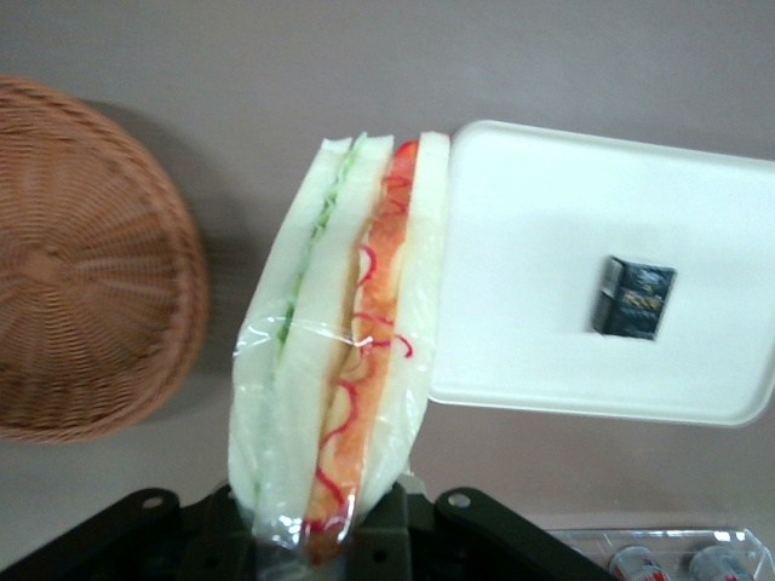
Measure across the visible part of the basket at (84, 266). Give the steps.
Physical size ~ 25.8 cm
Edge pixels: (104, 116), (104, 433)
Apparent size = 433 - 116 = 317 px
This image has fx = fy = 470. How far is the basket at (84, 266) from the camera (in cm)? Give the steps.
Depth = focal length * physical size / apparent size = 470 * 25.8 / 317 = 38.3 cm
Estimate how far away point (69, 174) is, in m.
0.376
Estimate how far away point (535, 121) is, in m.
0.399
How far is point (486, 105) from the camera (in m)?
0.394
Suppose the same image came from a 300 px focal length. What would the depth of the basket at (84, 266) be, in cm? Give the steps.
Depth = focal length * physical size / apparent size = 300 * 25.8 / 317 = 24.4 cm
